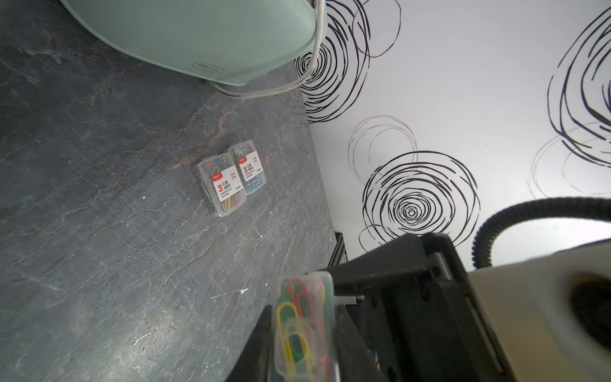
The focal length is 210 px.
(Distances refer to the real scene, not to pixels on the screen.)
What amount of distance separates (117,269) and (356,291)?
0.20 metres

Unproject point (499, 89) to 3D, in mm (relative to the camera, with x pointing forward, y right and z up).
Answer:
(488, 448, 223)

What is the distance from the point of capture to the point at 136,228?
204 millimetres

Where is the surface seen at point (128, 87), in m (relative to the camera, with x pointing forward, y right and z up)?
(0.211, -0.172, 0.098)

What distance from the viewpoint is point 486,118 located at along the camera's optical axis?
1.686ft

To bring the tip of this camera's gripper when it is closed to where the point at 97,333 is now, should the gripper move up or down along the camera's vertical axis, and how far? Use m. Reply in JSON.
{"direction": "down", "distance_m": 0.055}

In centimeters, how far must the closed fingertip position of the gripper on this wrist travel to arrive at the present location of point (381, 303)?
7.8

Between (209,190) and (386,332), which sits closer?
(386,332)

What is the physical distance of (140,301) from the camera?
0.656 ft

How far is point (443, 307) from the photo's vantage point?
110 mm

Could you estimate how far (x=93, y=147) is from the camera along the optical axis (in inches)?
7.15

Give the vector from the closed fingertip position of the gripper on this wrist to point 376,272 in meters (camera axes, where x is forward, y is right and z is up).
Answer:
(0.019, 0.039, 0.011)

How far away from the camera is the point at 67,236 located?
0.16m

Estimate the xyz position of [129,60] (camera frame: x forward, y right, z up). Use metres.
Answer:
(0.213, -0.174, 0.125)

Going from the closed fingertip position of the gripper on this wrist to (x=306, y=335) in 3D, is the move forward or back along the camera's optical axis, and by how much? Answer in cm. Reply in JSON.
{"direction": "back", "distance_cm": 2.1}

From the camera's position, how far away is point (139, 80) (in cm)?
22.0

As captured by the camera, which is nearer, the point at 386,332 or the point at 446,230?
the point at 386,332

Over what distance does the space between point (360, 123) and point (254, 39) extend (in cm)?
45.4

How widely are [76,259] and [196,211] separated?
0.363 feet

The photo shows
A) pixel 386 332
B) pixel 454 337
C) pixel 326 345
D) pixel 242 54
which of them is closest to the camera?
pixel 326 345

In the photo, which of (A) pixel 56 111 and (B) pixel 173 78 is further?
(B) pixel 173 78

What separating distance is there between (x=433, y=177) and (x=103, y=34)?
0.68 metres

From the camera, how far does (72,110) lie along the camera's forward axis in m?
0.17

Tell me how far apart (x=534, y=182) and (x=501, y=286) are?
637 mm

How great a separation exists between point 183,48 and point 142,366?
0.28 metres

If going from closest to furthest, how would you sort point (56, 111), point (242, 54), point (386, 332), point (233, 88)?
point (386, 332) → point (56, 111) → point (242, 54) → point (233, 88)

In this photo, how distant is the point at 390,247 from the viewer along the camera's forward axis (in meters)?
0.12
